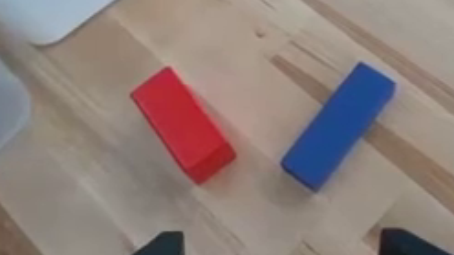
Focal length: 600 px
the red block at pixel (198, 147) end-to-end length:
6.5 cm
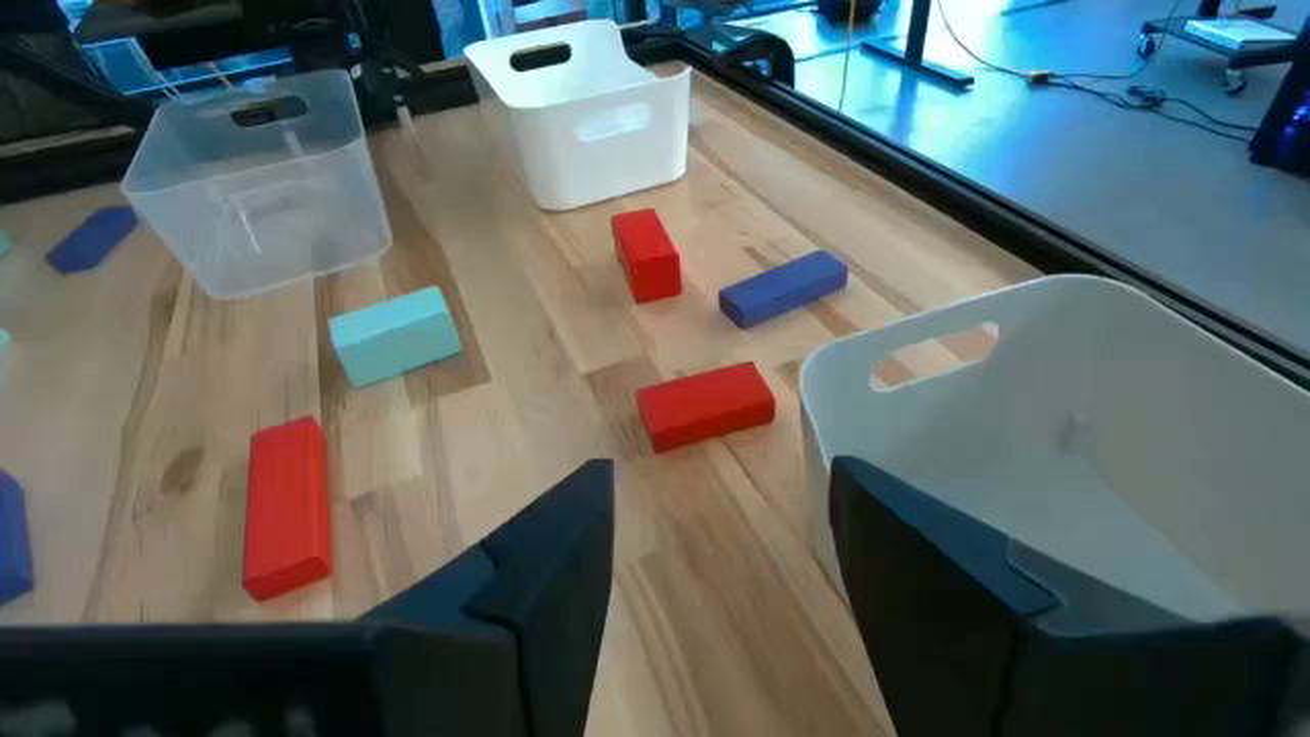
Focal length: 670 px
the teal block at pixel (394, 336) end-to-end length:
6.0 cm
